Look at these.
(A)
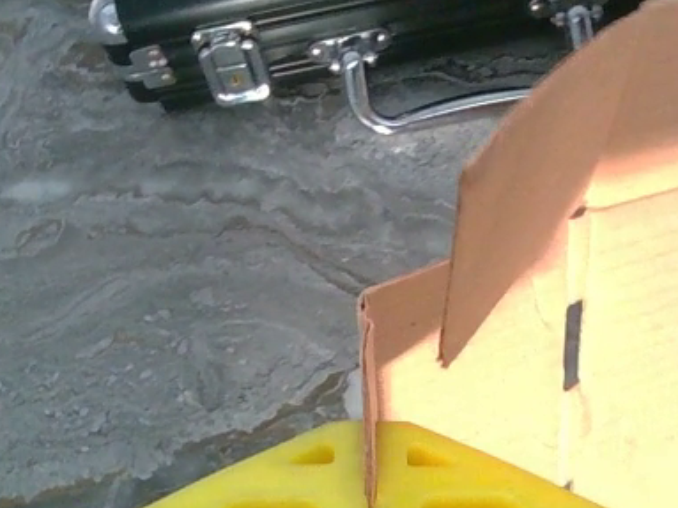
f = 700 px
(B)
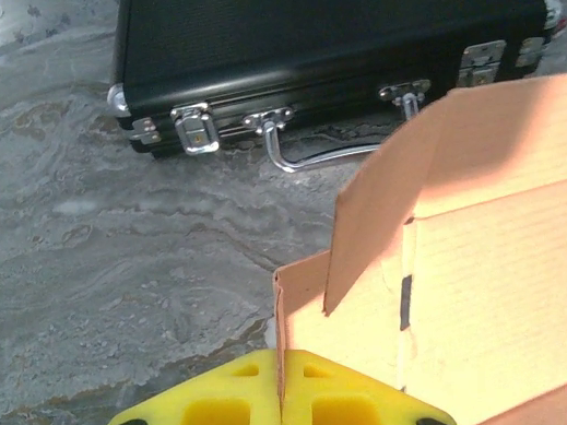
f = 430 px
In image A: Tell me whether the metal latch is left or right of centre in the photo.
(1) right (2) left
2
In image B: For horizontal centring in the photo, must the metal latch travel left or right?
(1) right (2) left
1
